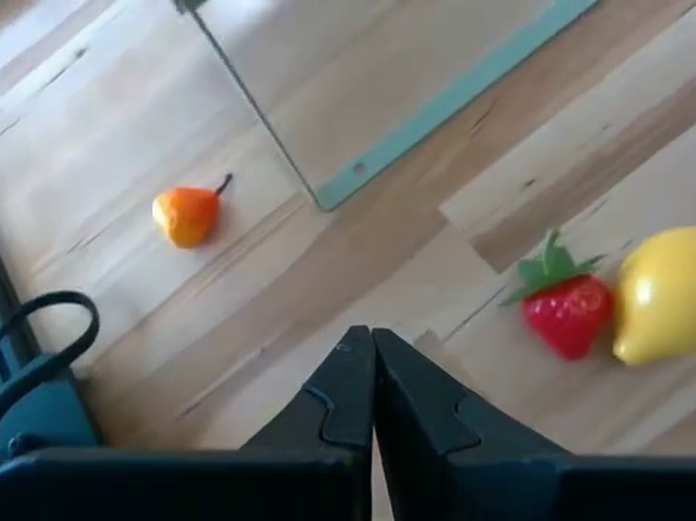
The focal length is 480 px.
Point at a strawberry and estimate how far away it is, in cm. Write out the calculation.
Location: (563, 296)
Edge pixels: (531, 259), (602, 325)
Apparent size = sqrt((602 - 531)**2 + (325 - 259)**2) = 97 px
Actual size ~ 3.6 cm
Depth = focal length * actual size / apparent size = 480 * 3.6 / 97 = 17.8 cm
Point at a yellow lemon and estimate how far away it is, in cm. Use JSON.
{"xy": [692, 280], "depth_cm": 16.6}
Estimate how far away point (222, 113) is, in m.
0.28
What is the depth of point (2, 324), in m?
0.27
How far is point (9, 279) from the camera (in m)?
0.29
